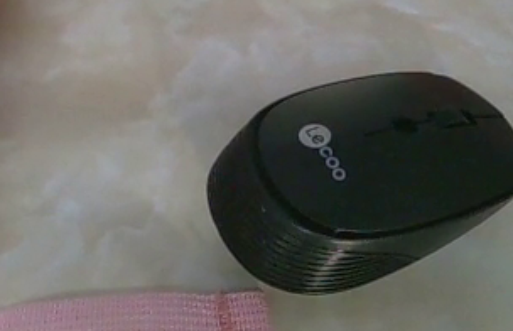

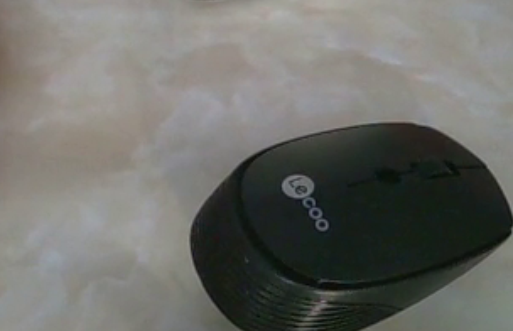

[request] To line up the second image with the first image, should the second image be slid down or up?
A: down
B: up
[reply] B
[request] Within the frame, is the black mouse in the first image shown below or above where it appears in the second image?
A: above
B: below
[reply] A
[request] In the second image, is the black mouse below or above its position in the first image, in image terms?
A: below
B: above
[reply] A
